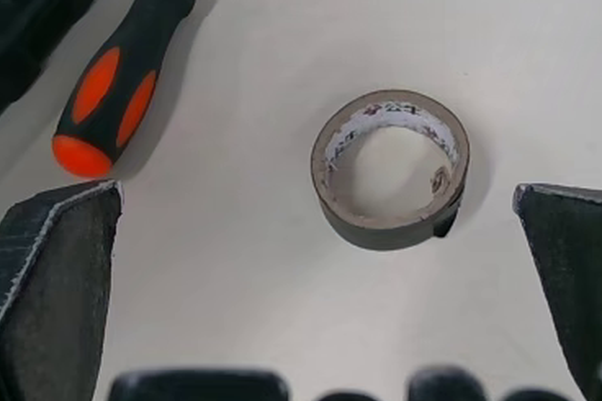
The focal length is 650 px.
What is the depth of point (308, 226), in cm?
21.4
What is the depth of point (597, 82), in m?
0.213
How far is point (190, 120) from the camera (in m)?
0.238
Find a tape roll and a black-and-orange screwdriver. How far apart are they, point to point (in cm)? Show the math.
Tape roll: pixel (381, 108), depth ≈ 21.9 cm
Black-and-orange screwdriver: pixel (110, 100), depth ≈ 23.0 cm
Offset in the image plane ≈ 9.4 cm
Depth offset = 23.0 - 21.9 = 1.1 cm
Total distance = √(offset in the image plane² + depth offset²) = √(9.4² + 1.1²) = 9.5 cm
